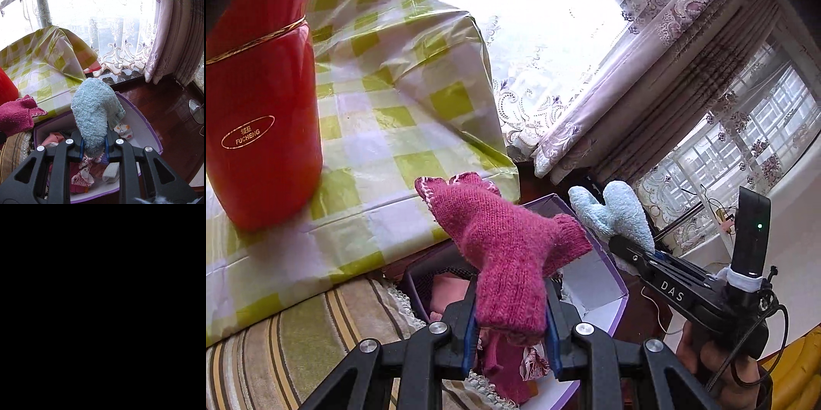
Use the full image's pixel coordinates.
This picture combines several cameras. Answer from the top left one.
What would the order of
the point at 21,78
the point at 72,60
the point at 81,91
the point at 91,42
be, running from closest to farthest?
the point at 81,91 → the point at 72,60 → the point at 21,78 → the point at 91,42

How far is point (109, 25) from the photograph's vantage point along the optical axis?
0.598 m

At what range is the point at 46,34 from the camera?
405 millimetres

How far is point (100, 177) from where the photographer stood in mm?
235

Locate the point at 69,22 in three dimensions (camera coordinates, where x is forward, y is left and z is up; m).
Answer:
(0.507, 0.227, 0.594)

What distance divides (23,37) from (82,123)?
758 mm

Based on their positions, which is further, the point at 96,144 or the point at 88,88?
the point at 88,88

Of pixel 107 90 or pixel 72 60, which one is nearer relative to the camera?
pixel 107 90

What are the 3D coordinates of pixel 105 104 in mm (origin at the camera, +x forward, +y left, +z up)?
(105, -3, -2)

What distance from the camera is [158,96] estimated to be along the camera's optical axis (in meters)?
1.088

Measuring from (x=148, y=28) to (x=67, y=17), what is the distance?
76.1 centimetres

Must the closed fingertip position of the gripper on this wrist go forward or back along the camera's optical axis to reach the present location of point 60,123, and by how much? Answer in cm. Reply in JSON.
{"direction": "forward", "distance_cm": 15.3}

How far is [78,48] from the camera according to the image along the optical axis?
0.390 metres

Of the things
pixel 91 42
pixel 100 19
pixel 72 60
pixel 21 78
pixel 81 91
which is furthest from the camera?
pixel 91 42

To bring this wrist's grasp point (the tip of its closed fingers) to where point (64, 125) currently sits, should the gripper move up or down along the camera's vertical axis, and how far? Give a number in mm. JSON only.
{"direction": "down", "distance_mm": 47}

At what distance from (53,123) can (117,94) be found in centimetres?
22.5

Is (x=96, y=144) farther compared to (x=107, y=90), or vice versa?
(x=107, y=90)

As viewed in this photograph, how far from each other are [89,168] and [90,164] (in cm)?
1.4

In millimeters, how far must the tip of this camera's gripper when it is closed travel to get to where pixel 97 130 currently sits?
43

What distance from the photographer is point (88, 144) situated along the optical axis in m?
0.083

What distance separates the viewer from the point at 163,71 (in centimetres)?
89.0

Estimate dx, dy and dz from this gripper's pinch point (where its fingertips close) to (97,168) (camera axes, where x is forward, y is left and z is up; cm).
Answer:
(10.9, 0.1, -16.9)

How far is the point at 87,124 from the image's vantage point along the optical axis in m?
0.089

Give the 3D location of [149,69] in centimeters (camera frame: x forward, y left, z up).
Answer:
(92.5, -52.6, 35.0)

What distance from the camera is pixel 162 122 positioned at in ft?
2.940

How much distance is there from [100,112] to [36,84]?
1.078ft

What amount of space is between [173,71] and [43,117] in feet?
5.610
